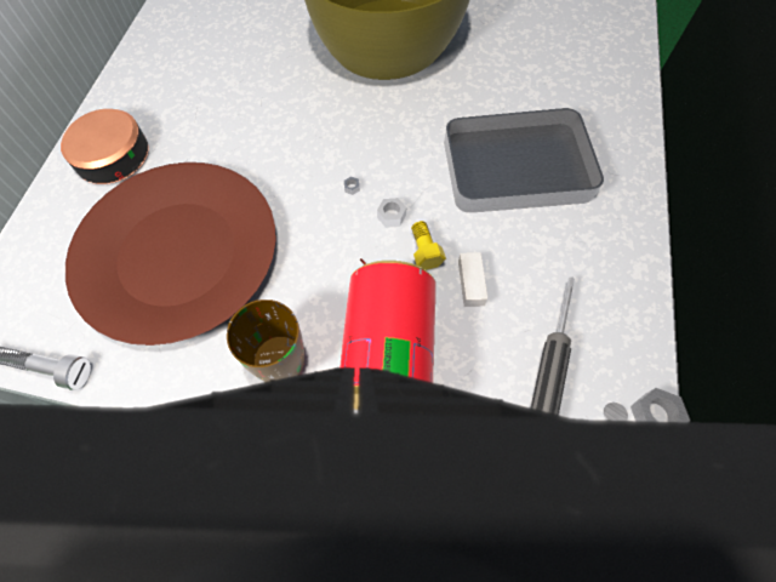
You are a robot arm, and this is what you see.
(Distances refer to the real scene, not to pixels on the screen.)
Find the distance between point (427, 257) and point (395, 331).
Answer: 10.9 cm
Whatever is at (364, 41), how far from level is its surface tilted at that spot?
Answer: 82 deg
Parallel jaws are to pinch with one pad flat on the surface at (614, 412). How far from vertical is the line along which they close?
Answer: 0 deg
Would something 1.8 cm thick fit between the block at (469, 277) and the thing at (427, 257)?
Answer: No
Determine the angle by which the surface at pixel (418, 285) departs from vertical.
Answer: 54 deg
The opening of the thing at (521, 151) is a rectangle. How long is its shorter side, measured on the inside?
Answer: 10.2 cm
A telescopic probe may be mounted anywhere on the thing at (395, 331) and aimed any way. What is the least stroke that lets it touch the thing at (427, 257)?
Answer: 2.8 cm
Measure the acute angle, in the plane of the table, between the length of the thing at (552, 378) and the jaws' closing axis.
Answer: 71 deg
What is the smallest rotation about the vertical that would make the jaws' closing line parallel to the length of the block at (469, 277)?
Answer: 88 deg
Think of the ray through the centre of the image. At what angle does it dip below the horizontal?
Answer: 64 deg
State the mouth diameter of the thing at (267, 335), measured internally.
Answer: 5.4 cm
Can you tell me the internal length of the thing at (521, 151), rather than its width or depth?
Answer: 13.6 cm
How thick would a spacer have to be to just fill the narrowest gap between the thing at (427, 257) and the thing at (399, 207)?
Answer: 1.4 cm
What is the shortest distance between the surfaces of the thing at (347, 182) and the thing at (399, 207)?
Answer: 3.2 cm
